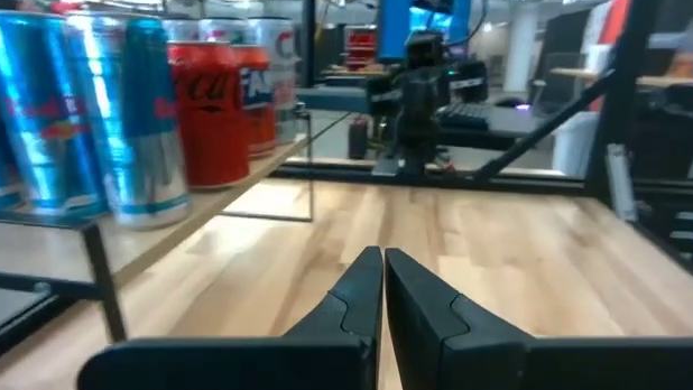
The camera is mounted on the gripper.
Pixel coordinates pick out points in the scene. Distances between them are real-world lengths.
How far is point column 571, row 192 located from point column 666, row 335? -> around 41.7cm
how far point column 216, row 189 from point column 84, row 336 -> around 20.8cm
If I'm looking through this camera, how far away is point column 571, row 192? -> around 72.3cm
how far point column 668, row 325 from point column 288, row 170 -> around 67.7cm
How far from the camera would you say point column 288, row 170 is? -> around 82.2cm
From the viewpoint of this shot, is point column 144, row 220 under 43cm away? Reply YES or NO. -> YES
Farther one, point column 216, row 189 or point column 668, row 325? -> point column 668, row 325
depth from camera for point column 84, row 336 -> around 35.5cm
